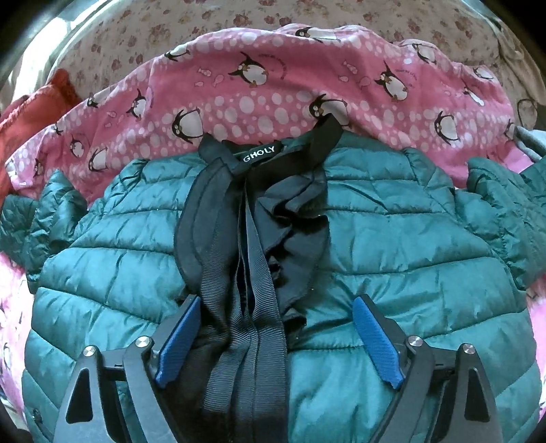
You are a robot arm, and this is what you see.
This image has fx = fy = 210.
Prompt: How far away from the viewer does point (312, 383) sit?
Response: 6.1 cm from the camera.

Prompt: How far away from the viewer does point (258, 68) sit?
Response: 17.4 cm from the camera.

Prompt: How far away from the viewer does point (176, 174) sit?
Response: 17.8 cm from the camera.

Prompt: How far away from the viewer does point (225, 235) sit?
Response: 11.2 cm from the camera.

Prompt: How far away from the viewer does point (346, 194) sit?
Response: 14.5 cm from the camera.

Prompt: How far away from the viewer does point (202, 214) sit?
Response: 13.0 cm from the camera.

